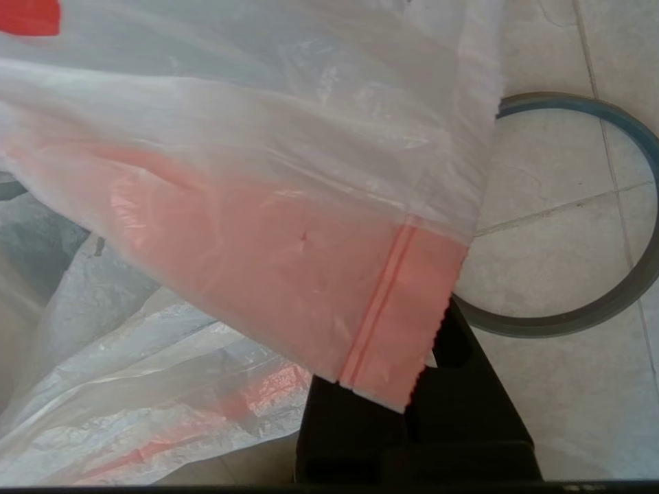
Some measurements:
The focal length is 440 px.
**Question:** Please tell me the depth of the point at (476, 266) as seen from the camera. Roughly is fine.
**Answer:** 47 centimeters

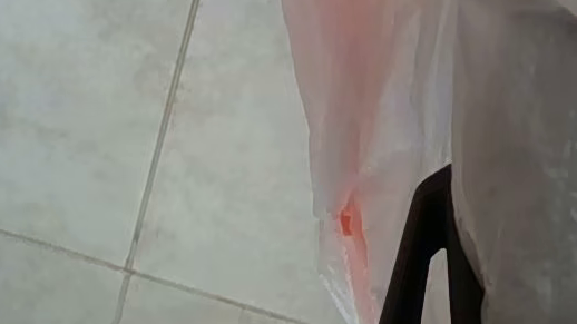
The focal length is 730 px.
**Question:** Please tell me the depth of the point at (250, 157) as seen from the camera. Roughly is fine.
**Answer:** 38 centimeters

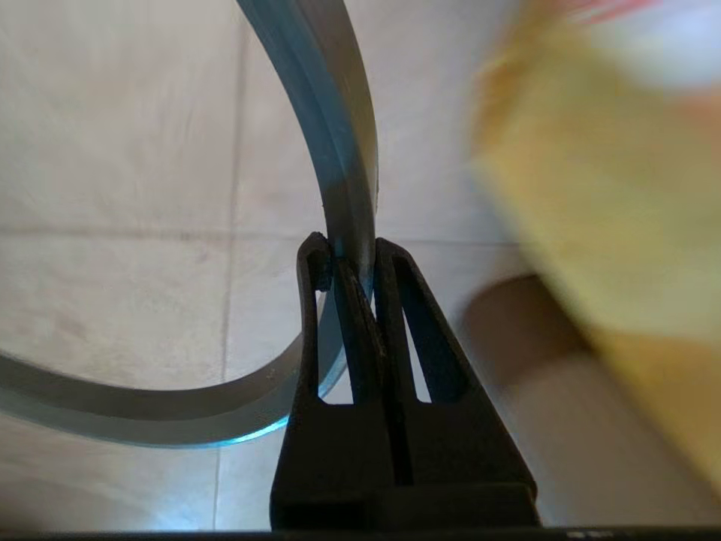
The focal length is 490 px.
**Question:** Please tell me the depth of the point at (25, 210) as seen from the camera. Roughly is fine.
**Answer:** 28 centimeters

